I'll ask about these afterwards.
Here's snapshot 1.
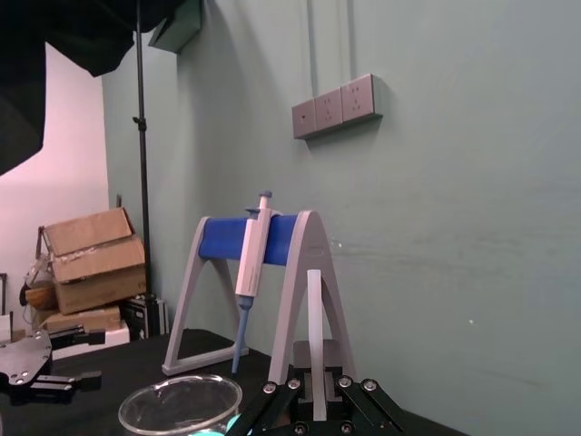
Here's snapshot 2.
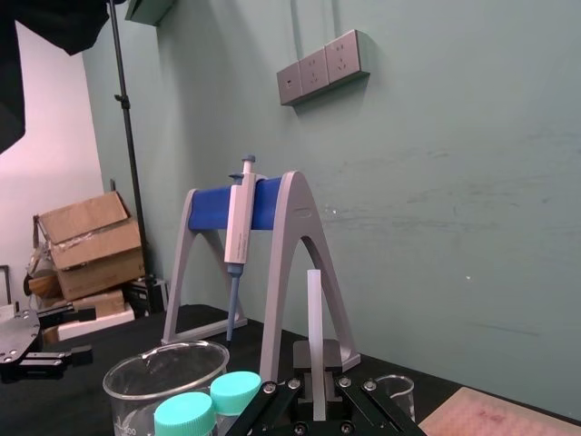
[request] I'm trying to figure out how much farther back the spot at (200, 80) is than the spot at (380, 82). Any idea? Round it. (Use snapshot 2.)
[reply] Approximately 0.55 m
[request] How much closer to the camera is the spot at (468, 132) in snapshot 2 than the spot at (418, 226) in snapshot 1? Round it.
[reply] 0.11 m
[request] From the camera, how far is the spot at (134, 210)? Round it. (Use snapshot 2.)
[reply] Approximately 2.07 m
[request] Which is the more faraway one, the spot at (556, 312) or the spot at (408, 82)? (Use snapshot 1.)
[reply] The spot at (408, 82)
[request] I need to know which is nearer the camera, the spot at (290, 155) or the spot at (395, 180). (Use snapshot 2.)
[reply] The spot at (395, 180)
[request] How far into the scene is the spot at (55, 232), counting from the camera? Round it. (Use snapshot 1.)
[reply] Approximately 1.68 m
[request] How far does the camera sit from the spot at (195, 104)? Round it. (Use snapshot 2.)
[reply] Approximately 1.35 m
